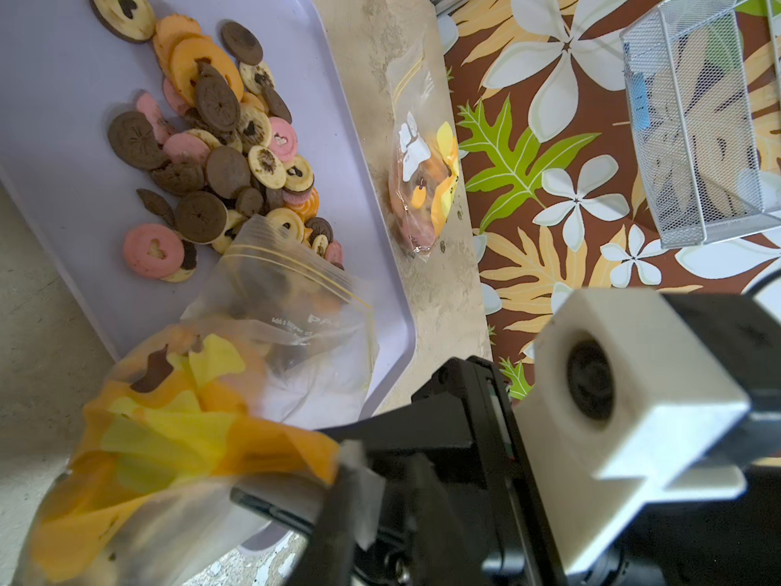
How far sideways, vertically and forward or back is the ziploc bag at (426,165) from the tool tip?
Right by 1.9 inches, up by 1.5 inches, forward by 13.0 inches.
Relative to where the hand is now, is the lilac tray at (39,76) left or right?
Left.
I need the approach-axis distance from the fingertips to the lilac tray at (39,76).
About 5.1 inches.
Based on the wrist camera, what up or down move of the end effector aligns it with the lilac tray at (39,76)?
Up by 4.1 inches.
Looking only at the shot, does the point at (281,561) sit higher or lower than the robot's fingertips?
Lower.
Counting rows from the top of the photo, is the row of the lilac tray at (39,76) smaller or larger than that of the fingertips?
Smaller.
